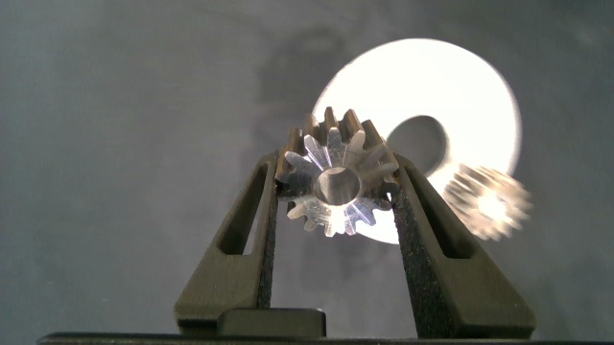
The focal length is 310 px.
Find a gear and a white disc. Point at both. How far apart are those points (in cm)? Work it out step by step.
Gear: pixel (336, 180), depth ≈ 11.1 cm
White disc: pixel (416, 77), depth ≈ 19.9 cm
Gap in the image plane ≈ 8.8 cm
Depth gap = 19.9 − 11.1 = 8.8 cm
Total distance = √(gap in the image plane² + depth gap²) = √(8.8² + 8.8²) = 12.4 cm
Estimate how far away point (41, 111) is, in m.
0.20
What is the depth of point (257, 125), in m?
0.21
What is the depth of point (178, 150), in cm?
21.2
